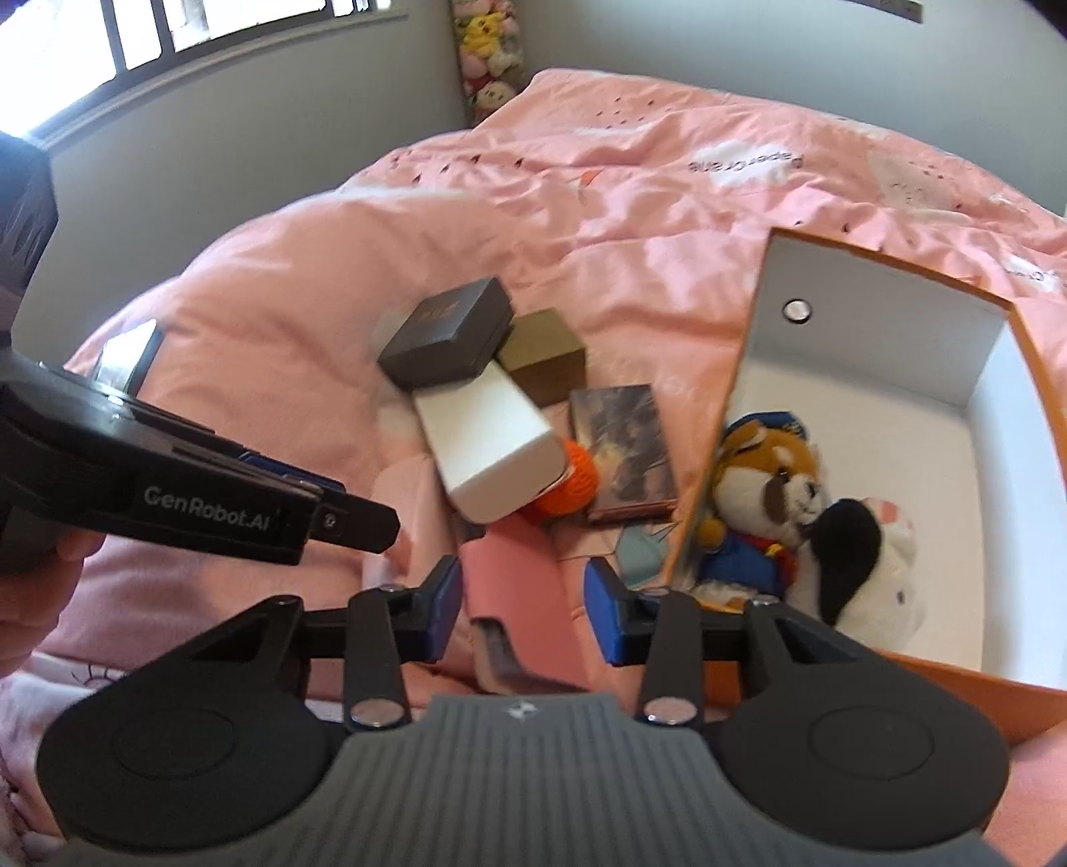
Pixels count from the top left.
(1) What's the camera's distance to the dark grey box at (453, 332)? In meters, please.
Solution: About 0.294m
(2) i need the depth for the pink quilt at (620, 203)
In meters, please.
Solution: About 0.485m
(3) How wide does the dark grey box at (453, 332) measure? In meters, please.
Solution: About 0.095m
